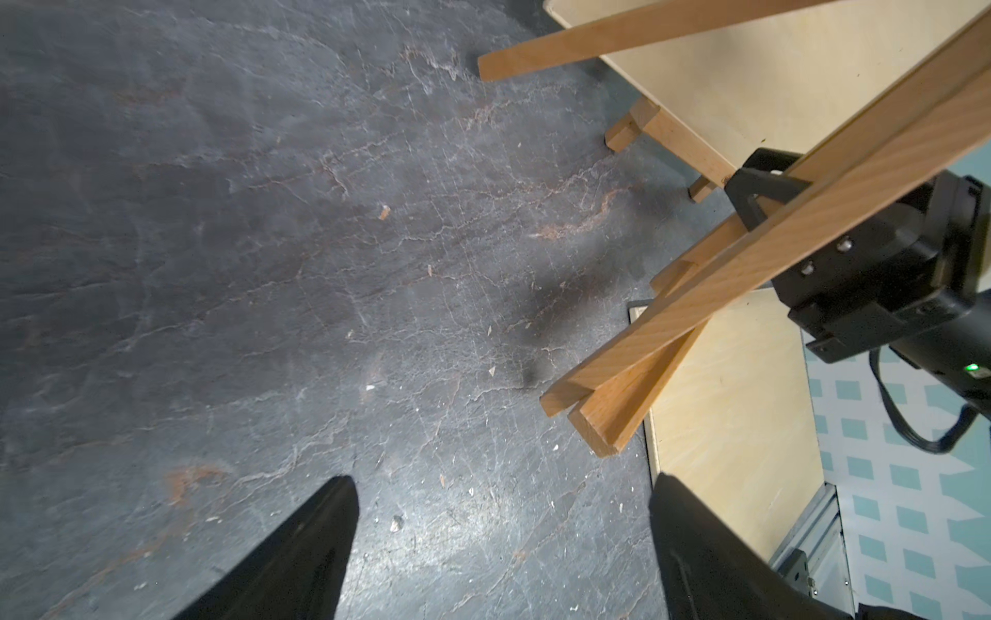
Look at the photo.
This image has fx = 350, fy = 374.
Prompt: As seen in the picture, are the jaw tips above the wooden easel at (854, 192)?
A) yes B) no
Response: B) no

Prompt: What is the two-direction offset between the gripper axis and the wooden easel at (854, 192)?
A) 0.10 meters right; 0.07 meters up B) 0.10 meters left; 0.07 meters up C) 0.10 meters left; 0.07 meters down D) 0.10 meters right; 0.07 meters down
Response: A) 0.10 meters right; 0.07 meters up

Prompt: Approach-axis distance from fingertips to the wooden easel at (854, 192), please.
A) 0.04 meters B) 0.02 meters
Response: A) 0.04 meters

